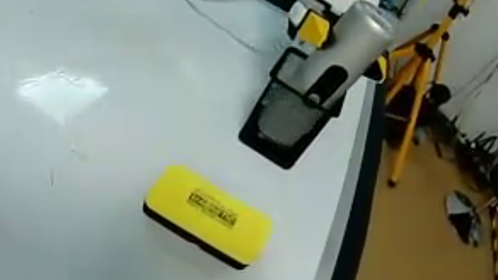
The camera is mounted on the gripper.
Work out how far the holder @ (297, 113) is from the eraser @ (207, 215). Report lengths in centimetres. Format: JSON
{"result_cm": 14.0}
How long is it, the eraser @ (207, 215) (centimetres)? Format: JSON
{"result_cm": 10.9}
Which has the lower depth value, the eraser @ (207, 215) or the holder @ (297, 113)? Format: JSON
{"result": "eraser"}
